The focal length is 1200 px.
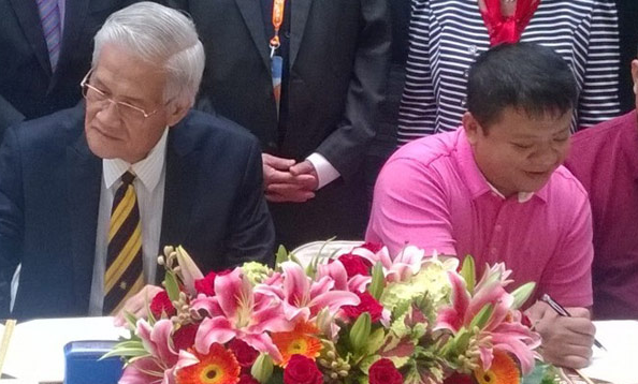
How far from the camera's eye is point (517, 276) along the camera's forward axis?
234 centimetres

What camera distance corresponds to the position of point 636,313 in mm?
2443

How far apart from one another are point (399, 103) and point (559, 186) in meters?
1.18

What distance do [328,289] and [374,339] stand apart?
93 mm

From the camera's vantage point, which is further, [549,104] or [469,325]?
[549,104]

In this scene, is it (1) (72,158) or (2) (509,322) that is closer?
(2) (509,322)

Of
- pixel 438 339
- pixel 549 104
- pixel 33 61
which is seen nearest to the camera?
pixel 438 339

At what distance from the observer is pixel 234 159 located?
2.44 meters

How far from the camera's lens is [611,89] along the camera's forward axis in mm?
2970

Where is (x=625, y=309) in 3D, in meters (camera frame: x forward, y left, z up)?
(2.46, -0.61, -0.23)

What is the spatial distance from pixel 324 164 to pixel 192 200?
63 cm

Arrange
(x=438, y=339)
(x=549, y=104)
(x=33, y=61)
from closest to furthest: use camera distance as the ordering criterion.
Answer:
(x=438, y=339), (x=549, y=104), (x=33, y=61)

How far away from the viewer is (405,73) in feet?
10.7

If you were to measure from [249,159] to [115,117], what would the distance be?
34 cm

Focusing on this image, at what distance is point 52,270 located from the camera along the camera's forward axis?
236cm

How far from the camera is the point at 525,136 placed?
2.18m

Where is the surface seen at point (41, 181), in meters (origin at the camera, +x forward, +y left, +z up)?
(2.35, 0.55, 0.02)

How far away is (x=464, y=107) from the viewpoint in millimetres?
2866

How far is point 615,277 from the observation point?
8.12ft

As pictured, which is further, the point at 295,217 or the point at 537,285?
the point at 295,217

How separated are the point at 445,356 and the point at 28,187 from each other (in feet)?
3.51

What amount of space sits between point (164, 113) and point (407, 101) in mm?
909

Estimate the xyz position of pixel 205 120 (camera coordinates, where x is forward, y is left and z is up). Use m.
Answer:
(2.46, 0.23, 0.15)
